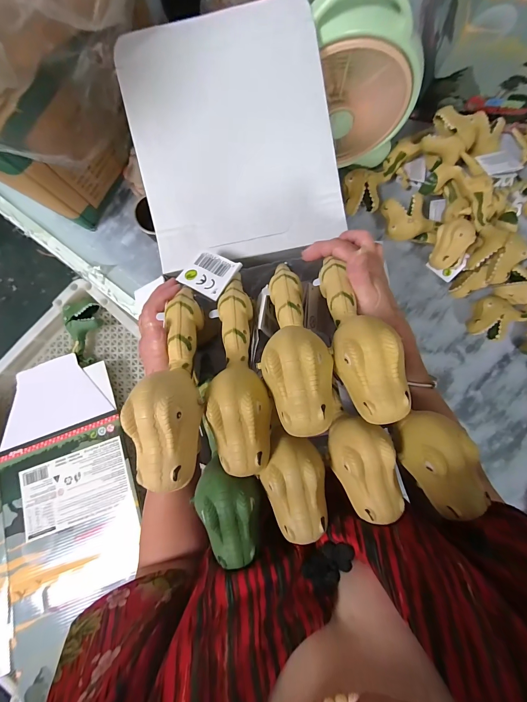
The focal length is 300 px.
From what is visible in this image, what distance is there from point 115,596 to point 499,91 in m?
0.805

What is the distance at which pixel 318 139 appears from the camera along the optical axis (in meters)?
0.331

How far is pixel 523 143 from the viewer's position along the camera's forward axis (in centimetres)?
53.1

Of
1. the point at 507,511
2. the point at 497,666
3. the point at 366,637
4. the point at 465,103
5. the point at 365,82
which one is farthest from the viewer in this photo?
the point at 465,103

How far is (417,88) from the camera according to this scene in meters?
0.394

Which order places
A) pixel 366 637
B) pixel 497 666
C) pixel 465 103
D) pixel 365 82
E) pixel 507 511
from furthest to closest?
pixel 465 103, pixel 365 82, pixel 507 511, pixel 366 637, pixel 497 666

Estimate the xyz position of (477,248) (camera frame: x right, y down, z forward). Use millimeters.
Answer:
(330, -159, 470)

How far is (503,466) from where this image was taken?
1.773 ft

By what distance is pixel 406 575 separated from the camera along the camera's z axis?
18.3 cm

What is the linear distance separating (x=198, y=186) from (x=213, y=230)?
48mm

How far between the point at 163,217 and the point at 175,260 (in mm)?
49

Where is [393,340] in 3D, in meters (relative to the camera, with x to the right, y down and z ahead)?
(0.082, -0.006, 0.191)

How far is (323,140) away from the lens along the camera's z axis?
33.1 cm

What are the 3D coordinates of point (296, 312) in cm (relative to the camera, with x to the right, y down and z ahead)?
(2.8, -3.4, 26.6)

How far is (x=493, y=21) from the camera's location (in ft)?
1.234

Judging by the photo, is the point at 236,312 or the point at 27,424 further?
the point at 27,424

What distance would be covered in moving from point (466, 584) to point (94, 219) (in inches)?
25.66

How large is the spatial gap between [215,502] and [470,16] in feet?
2.054

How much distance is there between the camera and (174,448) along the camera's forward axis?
185 millimetres

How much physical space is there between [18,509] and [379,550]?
0.580 metres

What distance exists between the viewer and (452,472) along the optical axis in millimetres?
201

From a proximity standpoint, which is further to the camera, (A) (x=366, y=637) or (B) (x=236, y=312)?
(B) (x=236, y=312)

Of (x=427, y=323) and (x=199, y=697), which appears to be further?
(x=427, y=323)
